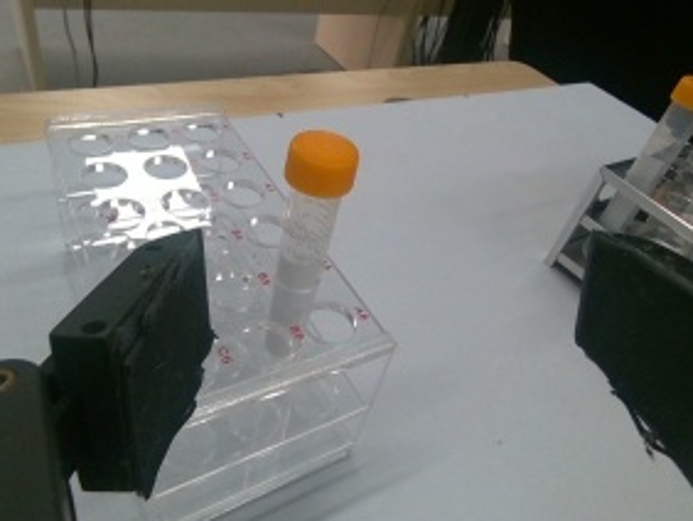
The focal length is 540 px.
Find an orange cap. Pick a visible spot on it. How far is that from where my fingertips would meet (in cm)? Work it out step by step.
Where the fingertips would meet: at (384, 291), depth ~ 11.4 cm
Orange cap: at (323, 151), depth ~ 15.3 cm
Forward = object depth - fingertip depth = 15.3 - 11.4 = 3.9 cm
Right of the fingertips ~ -1.4 cm
Down from the fingertips ~ -3.7 cm
Distance = sqrt(forward**2 + right**2 + down**2) = sqrt(3.9**2 + (-1.4)**2 + (-3.7)**2) = 5.6 cm
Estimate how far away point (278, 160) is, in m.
0.365
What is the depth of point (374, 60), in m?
1.881
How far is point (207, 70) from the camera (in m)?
1.951
